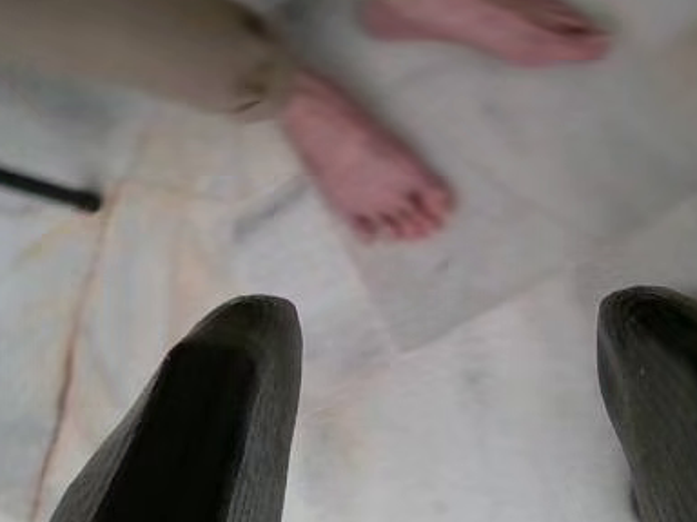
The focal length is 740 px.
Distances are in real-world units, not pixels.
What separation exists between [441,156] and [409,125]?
0.044 m

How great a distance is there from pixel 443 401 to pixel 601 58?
1.114 feet

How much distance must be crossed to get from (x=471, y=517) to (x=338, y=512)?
0.409 feet

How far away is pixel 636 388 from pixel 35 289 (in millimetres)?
833

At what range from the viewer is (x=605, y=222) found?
62.4 cm

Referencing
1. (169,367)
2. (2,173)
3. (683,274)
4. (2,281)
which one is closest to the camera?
(169,367)

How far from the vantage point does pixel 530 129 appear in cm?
65.1

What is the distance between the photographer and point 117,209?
79.8cm

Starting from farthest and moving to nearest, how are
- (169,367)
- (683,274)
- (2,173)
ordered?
1. (2,173)
2. (683,274)
3. (169,367)

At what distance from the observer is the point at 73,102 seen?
2.729ft

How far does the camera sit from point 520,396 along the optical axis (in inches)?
24.93

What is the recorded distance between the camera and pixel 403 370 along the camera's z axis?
0.671 meters

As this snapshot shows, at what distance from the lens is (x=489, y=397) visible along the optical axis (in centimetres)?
64.2

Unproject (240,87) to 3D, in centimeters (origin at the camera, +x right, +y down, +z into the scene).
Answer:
(-8.4, -13.7, 57.9)

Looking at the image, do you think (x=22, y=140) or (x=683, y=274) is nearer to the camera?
(x=683, y=274)

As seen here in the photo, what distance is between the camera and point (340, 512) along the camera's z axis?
677mm

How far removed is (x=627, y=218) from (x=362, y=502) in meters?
0.351

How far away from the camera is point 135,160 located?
79.6 centimetres

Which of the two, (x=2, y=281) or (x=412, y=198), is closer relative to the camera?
(x=412, y=198)

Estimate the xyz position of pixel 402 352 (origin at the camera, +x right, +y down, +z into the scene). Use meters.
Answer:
(0.050, 0.084, 0.674)

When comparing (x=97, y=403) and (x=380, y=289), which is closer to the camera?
(x=380, y=289)

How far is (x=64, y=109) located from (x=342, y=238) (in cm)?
36.9

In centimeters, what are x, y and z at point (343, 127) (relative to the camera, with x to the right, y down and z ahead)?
(-0.3, -12.2, 66.7)
